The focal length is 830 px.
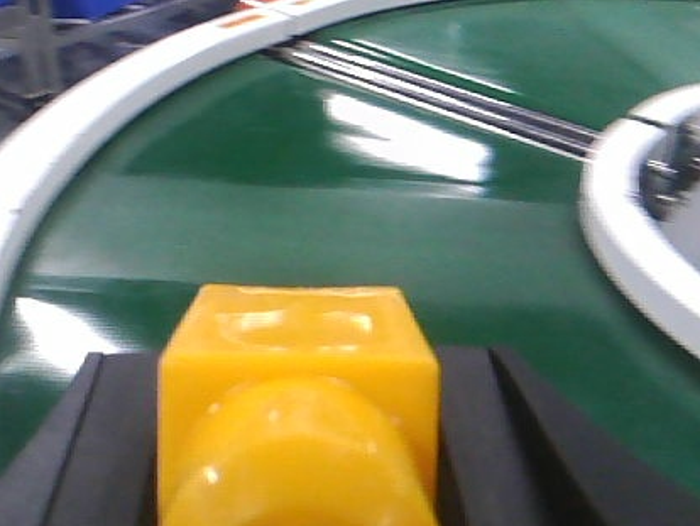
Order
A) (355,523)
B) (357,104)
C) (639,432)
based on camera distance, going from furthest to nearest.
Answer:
(357,104) → (639,432) → (355,523)

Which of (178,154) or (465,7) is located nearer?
(178,154)

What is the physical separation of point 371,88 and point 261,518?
99.5 cm

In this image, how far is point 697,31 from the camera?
4.290 ft

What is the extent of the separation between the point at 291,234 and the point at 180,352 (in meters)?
0.66

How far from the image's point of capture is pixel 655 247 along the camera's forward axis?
690mm

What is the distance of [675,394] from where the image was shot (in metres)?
0.61

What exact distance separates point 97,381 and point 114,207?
27.21 inches

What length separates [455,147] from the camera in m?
0.92

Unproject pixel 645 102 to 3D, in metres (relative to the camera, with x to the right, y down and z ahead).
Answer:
(0.364, -0.201, 1.055)

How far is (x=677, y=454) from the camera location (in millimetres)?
566

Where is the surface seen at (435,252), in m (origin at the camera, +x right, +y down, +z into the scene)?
(0.074, -0.009, 0.742)

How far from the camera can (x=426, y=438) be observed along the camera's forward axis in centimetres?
10.3

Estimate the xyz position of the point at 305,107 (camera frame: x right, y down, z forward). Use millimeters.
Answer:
(-54, -187, 990)

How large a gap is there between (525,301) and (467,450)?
60.3 cm

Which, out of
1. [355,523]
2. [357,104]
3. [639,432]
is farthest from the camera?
[357,104]

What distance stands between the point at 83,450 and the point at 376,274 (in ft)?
2.01

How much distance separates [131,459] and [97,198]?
72.5 cm

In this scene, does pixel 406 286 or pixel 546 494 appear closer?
pixel 546 494

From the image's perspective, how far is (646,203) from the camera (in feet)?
2.78

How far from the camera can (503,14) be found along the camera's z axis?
4.370ft

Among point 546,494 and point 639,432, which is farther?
point 639,432

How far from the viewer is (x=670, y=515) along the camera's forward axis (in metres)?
0.09
